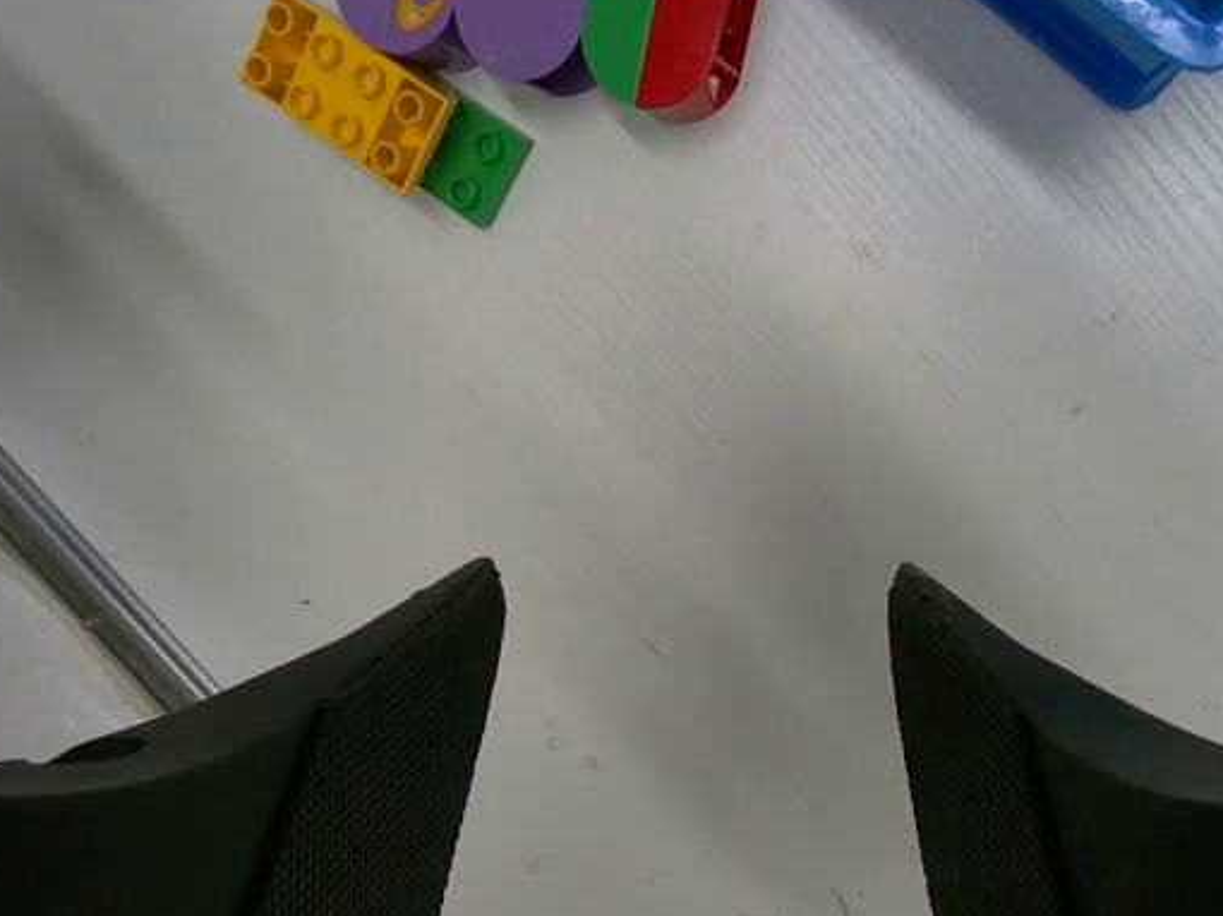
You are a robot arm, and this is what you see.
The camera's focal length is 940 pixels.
Give the horizontal direction the yellow brick near x=372, y=106 has to move in to be centred in the image. right
Is the yellow brick near x=372, y=106 narrow enough for fingers limited to a 18mm opening? nope
